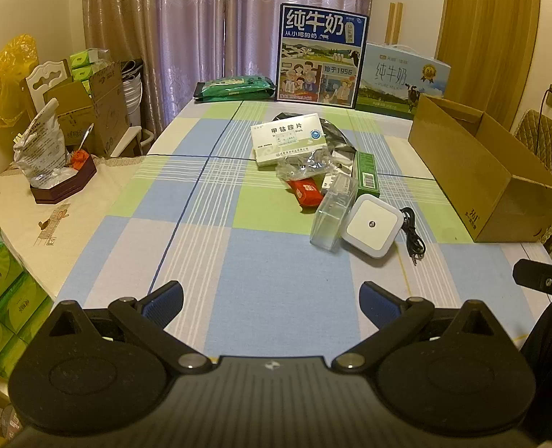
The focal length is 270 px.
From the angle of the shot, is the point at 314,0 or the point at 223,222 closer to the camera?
the point at 223,222

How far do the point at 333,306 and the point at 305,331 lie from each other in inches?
1.66

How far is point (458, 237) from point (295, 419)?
1.385 feet

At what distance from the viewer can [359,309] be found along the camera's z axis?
267mm

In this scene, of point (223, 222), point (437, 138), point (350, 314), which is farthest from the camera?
point (437, 138)

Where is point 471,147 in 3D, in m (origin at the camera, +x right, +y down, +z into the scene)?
(0.320, -0.123, 0.344)

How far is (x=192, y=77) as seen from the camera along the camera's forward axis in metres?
1.45

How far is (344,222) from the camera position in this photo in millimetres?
323

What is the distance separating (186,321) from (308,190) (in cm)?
23.8

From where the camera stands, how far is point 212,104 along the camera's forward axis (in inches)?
25.48

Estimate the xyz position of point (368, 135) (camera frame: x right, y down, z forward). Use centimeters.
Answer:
(21.7, -20.5, 58.2)

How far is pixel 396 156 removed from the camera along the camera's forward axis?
1.711 feet

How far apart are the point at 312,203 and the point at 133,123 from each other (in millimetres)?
1477

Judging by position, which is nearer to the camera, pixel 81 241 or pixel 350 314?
pixel 350 314

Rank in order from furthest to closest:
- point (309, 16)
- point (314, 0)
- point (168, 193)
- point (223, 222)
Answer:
point (314, 0), point (309, 16), point (168, 193), point (223, 222)

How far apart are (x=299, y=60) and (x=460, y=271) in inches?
23.76

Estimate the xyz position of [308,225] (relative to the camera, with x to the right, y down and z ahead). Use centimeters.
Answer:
(4.3, 0.1, 35.7)

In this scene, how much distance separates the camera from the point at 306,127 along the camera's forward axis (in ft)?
1.43

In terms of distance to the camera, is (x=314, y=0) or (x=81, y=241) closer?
(x=81, y=241)

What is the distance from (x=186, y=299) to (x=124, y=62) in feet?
5.13

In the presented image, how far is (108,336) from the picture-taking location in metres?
0.08

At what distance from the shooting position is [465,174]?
1.210ft

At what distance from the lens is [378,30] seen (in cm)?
105.1
